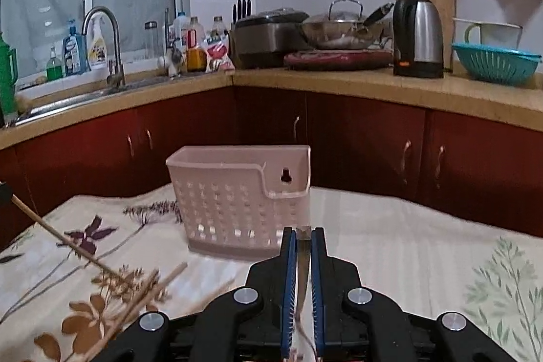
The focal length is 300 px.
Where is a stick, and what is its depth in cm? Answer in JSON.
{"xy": [96, 261], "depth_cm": 38.2}
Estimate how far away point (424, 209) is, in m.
0.536
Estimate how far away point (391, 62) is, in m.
1.032
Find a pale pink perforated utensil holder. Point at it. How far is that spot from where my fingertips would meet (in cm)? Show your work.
Where the fingertips would meet: at (306, 245), depth ≈ 12.9 cm
Pale pink perforated utensil holder: at (236, 197), depth ≈ 36.6 cm
Forward = object depth - fingertip depth = 36.6 - 12.9 = 23.7 cm
Right of the fingertips ≈ -8.5 cm
Down from the fingertips ≈ 0.6 cm
Distance = sqrt(forward^2 + right^2 + down^2) = sqrt(23.7^2 + (-8.5)^2 + 0.6^2) = 25.2 cm
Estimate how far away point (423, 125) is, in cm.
60.8
